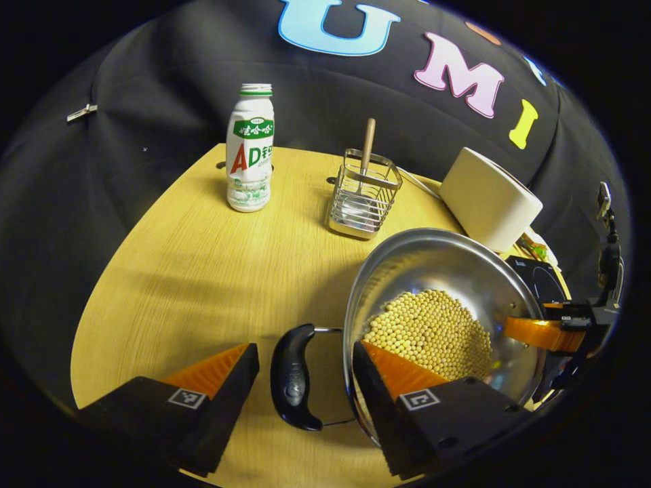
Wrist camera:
What is the distance between the soybeans at column 429, row 332 and the white drink bottle at column 250, row 157, measured point to point in mm? Just the number.

303

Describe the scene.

A light wooden table stands in front of dark fabric decorated with colorful letters. On it are a white bottle with green and red print, a wire basket, and a metal pan with a black handle holding pale yellow beans. Black gripper fingers with orange parts reach in from the bottom, and another orange-tipped gripper is at the right.

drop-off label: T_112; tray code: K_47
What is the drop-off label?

It is T_112.

Which is nearer to the camera, would you say: the pot at column 435, row 261 or the soybeans at column 429, row 332?

soybeans

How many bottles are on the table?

There is one bottle on the table.

Not the pixel distance, the real one: how far is the pot at column 435, row 261 from the wooden table at column 199, row 271 in mm? Just the number.

267

Does point column 182, row 354 lie farther from the camera than the wooden table at column 199, row 271? Answer yes or no.

no

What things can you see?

I can see a white bottle, a wire basket with a wooden-handled tool, a metal pan of pale yellow beans, a whitish box-like object, part of a black cooktop, and colorful letters on dark fabric.

